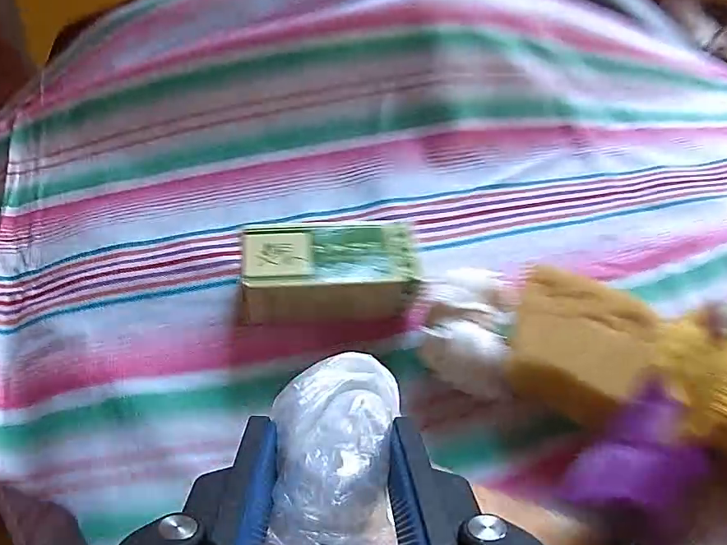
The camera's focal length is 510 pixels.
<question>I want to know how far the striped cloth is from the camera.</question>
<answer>23.2 centimetres</answer>
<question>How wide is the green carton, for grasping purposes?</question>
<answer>4.0 centimetres</answer>
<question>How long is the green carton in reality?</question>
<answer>6.9 centimetres</answer>
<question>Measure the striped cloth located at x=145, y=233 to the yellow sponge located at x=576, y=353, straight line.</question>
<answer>19.9 centimetres</answer>
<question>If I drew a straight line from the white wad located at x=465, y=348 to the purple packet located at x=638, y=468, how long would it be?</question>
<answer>8.0 centimetres</answer>
